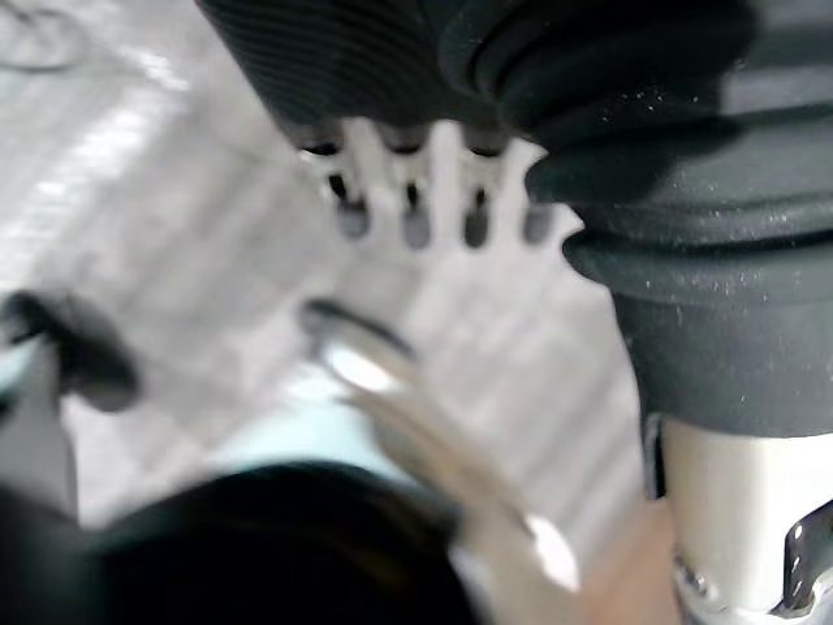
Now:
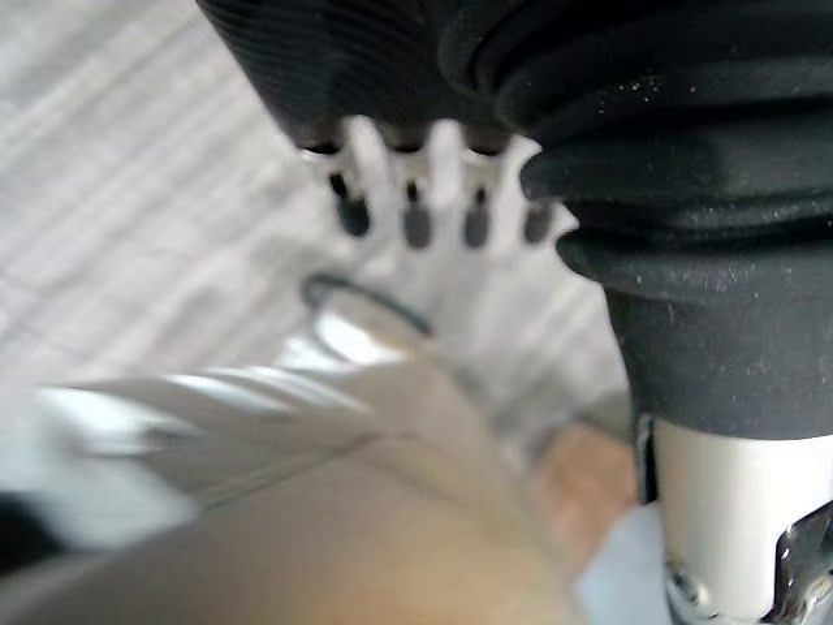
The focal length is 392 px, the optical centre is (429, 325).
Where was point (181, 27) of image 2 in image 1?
hidden
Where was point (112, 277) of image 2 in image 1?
[313, 373]
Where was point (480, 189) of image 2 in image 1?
on the gripper
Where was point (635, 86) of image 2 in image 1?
on the gripper
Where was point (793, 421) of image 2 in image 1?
on the gripper
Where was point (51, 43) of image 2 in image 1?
[229, 191]
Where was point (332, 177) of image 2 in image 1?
on the gripper
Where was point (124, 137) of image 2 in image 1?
[303, 260]
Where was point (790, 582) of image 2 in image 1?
on the gripper
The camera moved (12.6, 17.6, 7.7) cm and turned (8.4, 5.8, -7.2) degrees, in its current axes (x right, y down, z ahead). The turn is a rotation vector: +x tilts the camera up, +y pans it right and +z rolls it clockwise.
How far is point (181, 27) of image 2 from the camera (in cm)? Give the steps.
Same point in image 1: hidden, so can't triangulate
Estimated depth ≈ 44.3 cm
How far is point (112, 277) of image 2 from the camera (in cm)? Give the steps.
Same point in image 1: (313, 373)
Lens distortion: small
Corrected for the turn = (313, 373) rotated by (-8.4, -5.8, 7.2) degrees = (255, 417)
Parallax in x = 255 − 112 = 143 px
Pixels from centre = 255 − 429 = -174 px
Depth = (focal length × move right − pixels from centre × move ahead) / parallax = (392 × 12.6 − (-174) × 7.7) / 143 = (4939.2 − (-1339.8)) / 143 = 6279 / 143 = 43.9 cm
